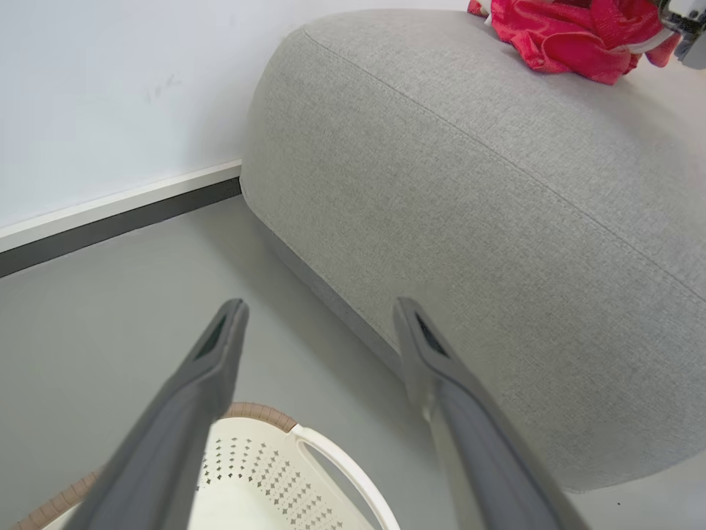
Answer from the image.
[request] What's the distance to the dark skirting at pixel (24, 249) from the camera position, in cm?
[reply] Approx. 41.9 centimeters
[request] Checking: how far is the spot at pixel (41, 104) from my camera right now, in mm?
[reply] Approx. 347 millimeters
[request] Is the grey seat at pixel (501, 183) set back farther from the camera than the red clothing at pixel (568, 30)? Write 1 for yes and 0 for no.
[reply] 0
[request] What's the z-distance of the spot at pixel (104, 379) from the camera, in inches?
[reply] Approx. 15.0 inches
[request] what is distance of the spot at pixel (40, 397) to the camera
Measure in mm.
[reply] Approx. 346 millimeters
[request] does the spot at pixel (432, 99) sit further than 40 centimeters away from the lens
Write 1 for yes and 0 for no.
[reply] 0
